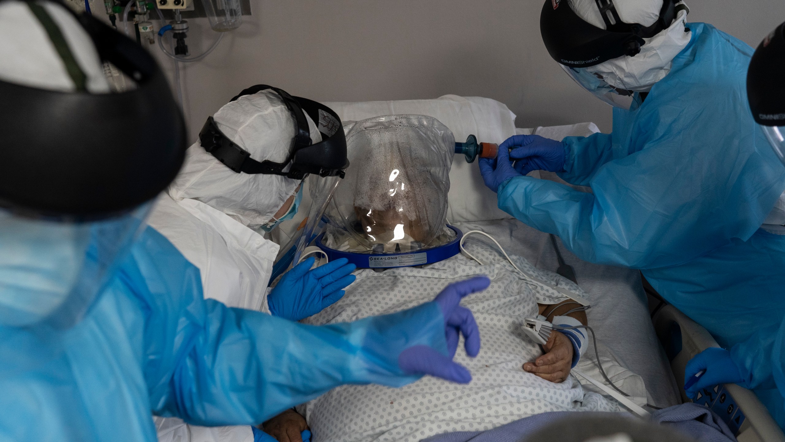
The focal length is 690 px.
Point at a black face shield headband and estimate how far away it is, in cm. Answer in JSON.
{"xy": [300, 150], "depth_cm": 116.6}
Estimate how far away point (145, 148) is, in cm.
63.2
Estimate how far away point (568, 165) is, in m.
1.70
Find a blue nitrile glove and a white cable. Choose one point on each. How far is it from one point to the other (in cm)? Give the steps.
Blue nitrile glove: at (451, 332), depth ≈ 88.6 cm
White cable: at (526, 274), depth ≈ 141.0 cm
Gap in the image plane ≈ 20.1 cm
Depth gap = 141.0 − 88.6 = 52.4 cm
Straight-line distance = √(gap in the image plane² + depth gap²) = √(20.1² + 52.4²) = 56.1 cm
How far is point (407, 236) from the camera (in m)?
1.42
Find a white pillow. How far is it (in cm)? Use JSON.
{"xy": [461, 126], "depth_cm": 171.5}
